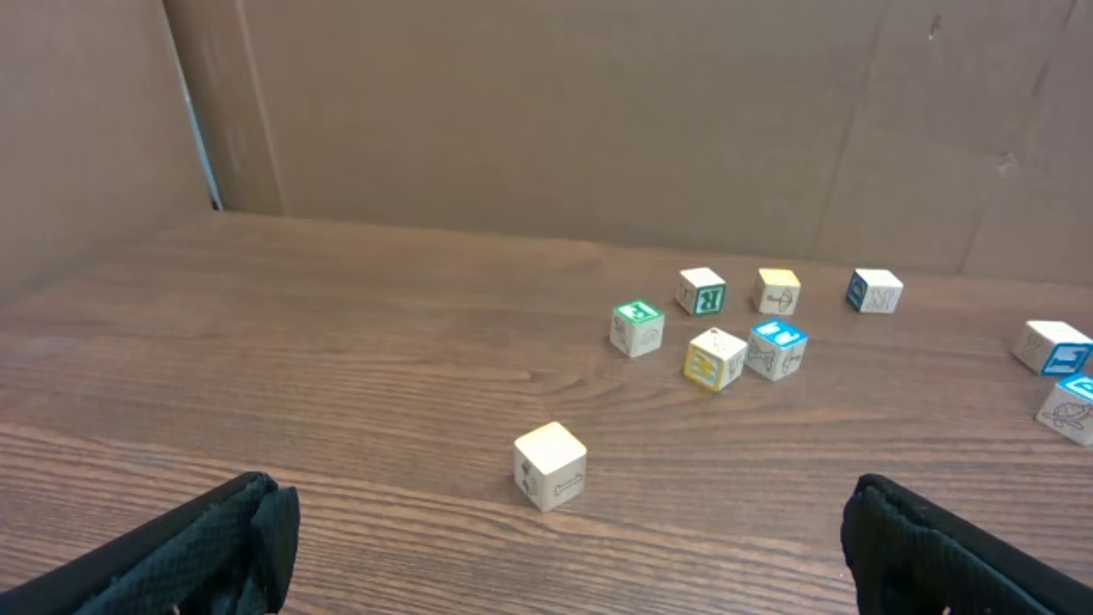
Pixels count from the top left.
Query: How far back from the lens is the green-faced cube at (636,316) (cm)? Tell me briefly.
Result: Estimated at 42.1 cm.
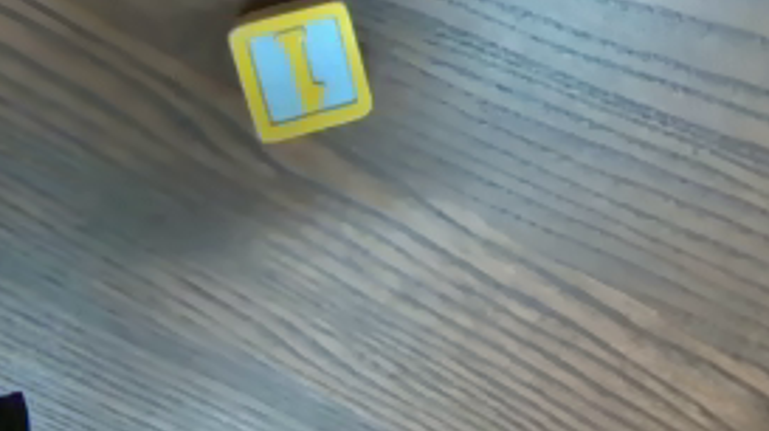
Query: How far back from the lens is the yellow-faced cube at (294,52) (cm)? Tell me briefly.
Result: Estimated at 22.4 cm.
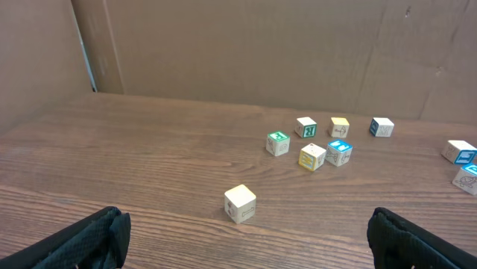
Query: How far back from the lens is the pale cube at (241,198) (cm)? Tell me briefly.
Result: Estimated at 29.6 cm.
